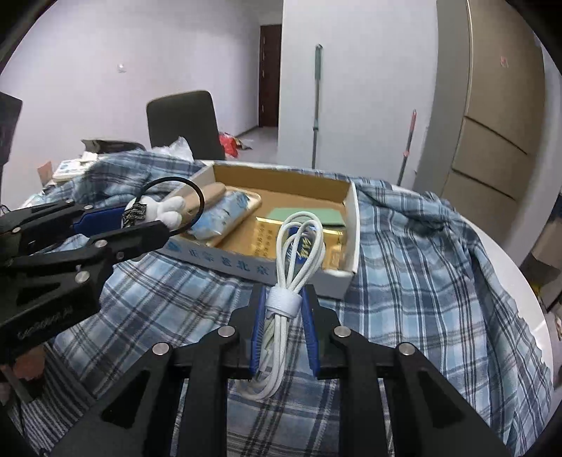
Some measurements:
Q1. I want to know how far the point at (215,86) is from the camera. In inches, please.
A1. 89.3 inches

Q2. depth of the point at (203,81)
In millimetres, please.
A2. 2017 millimetres

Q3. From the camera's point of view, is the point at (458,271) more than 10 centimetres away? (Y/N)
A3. Y

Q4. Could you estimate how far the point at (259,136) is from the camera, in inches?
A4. 133.6 inches

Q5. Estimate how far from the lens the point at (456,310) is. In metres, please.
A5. 0.171 metres

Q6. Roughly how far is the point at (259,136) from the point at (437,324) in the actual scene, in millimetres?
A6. 3715 millimetres

